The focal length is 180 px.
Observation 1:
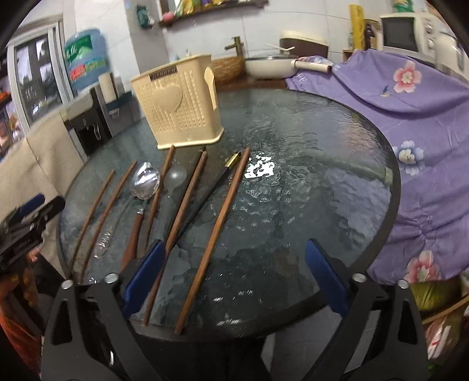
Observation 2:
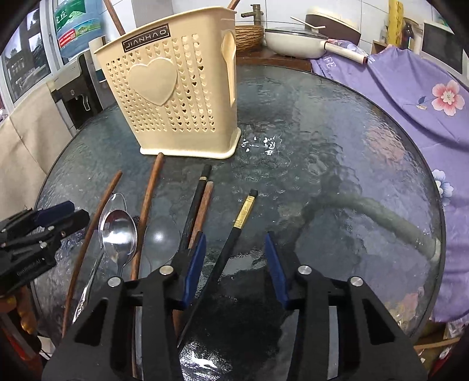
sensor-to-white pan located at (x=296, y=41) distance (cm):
48.6
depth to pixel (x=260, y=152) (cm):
20.5
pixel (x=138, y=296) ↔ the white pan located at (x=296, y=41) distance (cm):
79.6
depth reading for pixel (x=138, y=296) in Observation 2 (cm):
6.3
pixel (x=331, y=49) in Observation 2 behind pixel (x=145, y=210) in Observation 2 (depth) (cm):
30.0
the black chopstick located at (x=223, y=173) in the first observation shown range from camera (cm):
23.6
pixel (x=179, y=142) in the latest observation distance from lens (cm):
19.8
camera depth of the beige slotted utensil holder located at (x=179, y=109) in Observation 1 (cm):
27.6
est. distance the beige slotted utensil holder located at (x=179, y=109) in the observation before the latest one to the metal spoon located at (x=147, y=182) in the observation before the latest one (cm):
13.9
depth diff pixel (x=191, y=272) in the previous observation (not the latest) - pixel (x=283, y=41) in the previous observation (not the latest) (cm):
-60.9
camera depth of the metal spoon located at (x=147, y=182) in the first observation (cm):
22.3
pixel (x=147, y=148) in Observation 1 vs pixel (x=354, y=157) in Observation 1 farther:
pixel (x=147, y=148) in Observation 1
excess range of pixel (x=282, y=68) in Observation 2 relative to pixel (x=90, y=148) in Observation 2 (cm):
18.8
